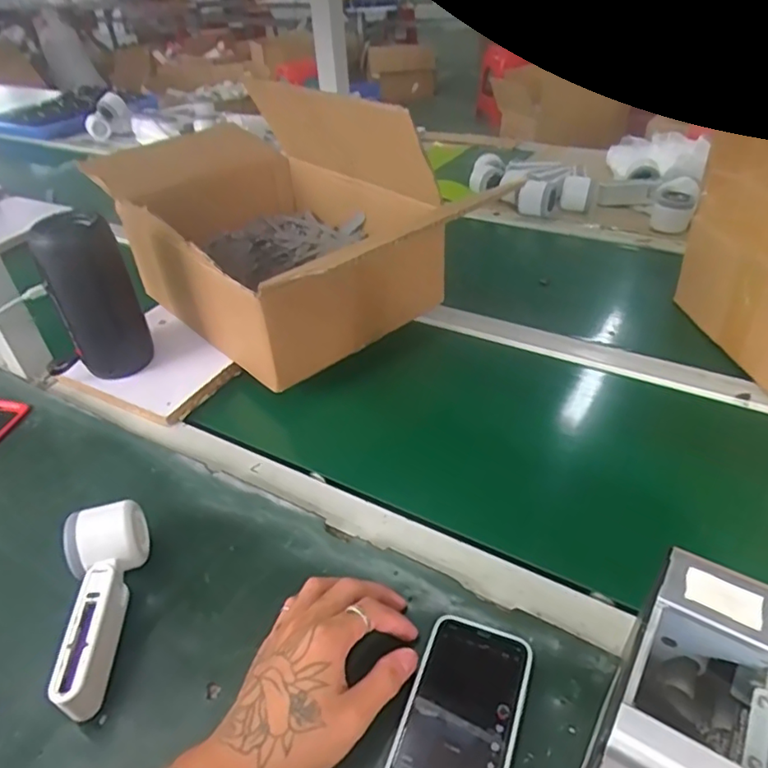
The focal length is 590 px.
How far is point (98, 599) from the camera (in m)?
0.434
